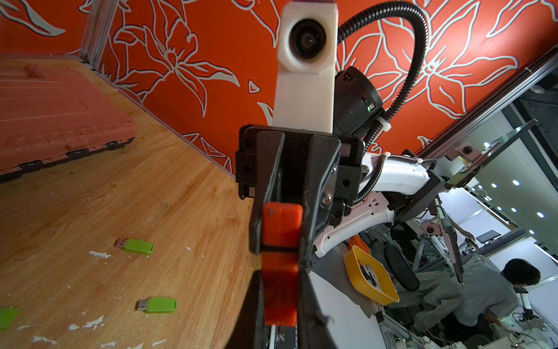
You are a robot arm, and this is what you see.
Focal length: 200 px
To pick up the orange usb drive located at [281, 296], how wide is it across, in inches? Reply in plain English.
The real width of the orange usb drive located at [281, 296] is roughly 0.6 inches.

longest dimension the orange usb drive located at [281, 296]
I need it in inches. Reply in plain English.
The estimate for the length of the orange usb drive located at [281, 296] is 2.1 inches.

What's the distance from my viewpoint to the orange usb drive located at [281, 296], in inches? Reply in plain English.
The orange usb drive located at [281, 296] is at a depth of 3.4 inches.

